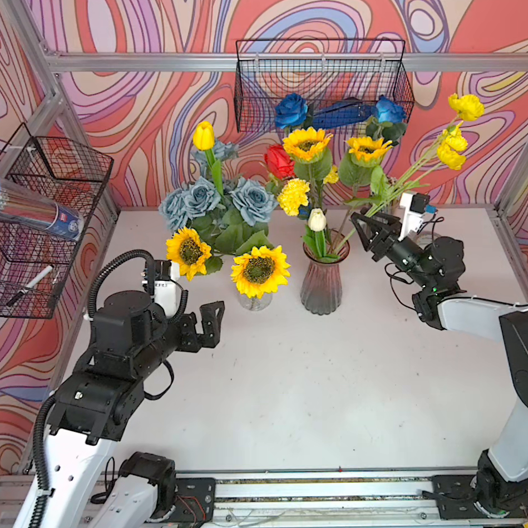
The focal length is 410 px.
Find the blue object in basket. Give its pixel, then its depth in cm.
(339, 114), 92.0 cm
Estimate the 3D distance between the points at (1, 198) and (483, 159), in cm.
113.2
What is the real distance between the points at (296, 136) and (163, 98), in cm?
44.5
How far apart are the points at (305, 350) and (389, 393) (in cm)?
20.3
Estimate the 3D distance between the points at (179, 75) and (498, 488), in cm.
103.4
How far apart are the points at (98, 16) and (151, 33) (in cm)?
10.6
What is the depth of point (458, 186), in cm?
122.2
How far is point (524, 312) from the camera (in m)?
0.549
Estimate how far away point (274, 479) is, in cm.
78.0
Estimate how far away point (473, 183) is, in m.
1.211
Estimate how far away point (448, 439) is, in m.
0.826
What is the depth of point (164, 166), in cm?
114.5
